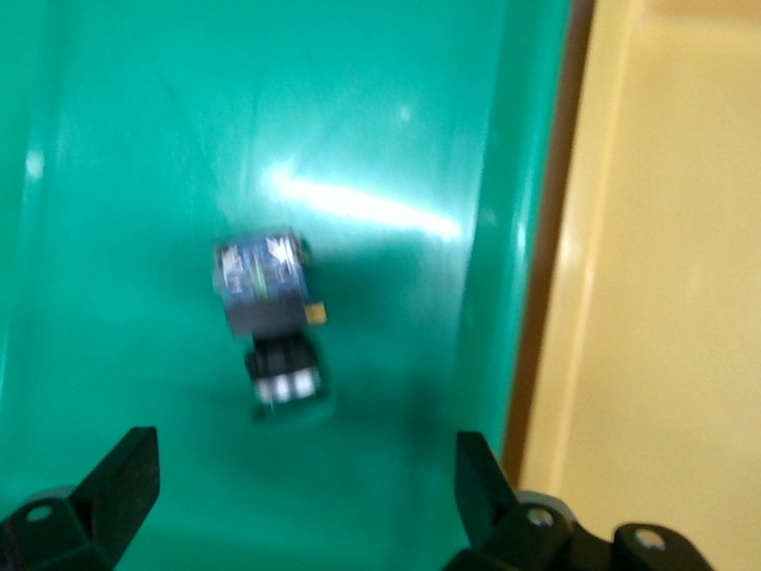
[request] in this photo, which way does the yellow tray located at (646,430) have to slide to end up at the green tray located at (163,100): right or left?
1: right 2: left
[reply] 2
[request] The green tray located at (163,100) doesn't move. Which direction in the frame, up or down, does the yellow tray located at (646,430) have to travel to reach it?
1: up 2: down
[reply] 1
